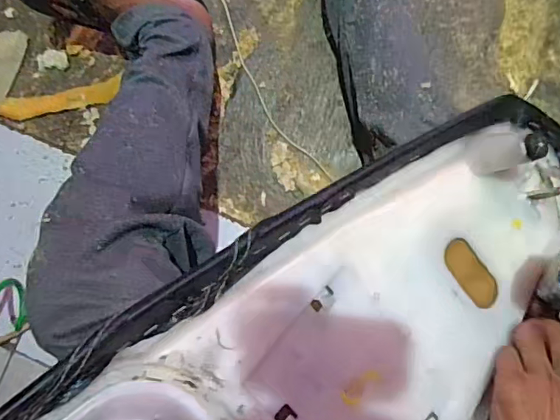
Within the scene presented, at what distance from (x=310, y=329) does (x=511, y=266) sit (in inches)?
7.45

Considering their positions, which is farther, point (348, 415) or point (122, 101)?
point (122, 101)

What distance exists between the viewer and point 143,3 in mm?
577

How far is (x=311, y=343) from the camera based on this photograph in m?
0.353

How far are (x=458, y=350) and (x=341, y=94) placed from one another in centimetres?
40.9

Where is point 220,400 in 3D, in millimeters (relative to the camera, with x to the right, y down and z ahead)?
(-38, 122, 319)

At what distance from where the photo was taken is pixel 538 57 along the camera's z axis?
26.21 inches

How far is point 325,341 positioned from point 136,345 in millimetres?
132

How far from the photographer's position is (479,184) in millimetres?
404

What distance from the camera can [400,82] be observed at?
21.70 inches

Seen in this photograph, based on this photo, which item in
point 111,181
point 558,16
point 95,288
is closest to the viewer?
point 95,288

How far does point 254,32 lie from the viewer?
70.5 centimetres

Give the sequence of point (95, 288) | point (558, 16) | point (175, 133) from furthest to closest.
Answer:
point (558, 16), point (175, 133), point (95, 288)

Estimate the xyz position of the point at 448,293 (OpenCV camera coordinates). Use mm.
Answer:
(136, 67, 399)

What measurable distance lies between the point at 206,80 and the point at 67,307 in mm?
352

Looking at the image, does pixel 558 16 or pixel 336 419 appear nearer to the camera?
pixel 336 419

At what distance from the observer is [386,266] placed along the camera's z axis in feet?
1.252

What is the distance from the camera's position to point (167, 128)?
0.500 m

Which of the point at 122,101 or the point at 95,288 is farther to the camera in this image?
the point at 122,101

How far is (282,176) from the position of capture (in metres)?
0.693

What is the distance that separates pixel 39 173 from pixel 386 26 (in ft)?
1.684

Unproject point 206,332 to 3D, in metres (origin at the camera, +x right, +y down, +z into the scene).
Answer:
(-0.048, 0.081, 0.327)

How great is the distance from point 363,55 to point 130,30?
278 millimetres
